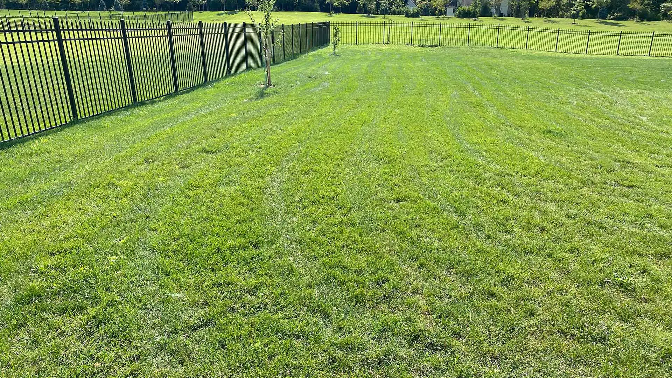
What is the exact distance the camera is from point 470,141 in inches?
262

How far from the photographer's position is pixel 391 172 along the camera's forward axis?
5.29 meters

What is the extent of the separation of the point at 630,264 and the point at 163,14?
222 ft

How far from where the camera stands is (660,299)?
2953 millimetres

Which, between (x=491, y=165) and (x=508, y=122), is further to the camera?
(x=508, y=122)

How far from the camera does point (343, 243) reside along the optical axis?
362cm

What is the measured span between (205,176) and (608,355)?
4.65 metres

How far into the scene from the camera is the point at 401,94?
10.5 metres

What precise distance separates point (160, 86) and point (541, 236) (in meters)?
9.84

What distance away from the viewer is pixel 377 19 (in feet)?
174

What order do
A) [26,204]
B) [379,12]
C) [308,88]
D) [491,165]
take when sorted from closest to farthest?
1. [26,204]
2. [491,165]
3. [308,88]
4. [379,12]

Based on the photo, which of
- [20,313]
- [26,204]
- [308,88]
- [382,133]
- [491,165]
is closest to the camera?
[20,313]

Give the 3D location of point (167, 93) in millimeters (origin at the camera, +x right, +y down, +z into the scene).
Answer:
(-4681, -2643, 10000)

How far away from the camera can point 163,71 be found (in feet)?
35.9

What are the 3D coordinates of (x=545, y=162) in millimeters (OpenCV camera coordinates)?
(3357, -418, 5781)

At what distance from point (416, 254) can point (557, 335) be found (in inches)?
49.8

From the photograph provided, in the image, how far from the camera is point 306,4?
73625mm

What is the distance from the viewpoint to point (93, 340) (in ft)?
8.16

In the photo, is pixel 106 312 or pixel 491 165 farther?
pixel 491 165

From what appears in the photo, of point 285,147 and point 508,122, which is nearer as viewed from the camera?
point 285,147

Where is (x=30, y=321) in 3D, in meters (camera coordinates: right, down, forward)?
(-2.20, 0.95, 2.60)

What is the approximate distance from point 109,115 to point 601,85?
15.0 metres

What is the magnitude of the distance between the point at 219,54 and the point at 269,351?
1173 cm
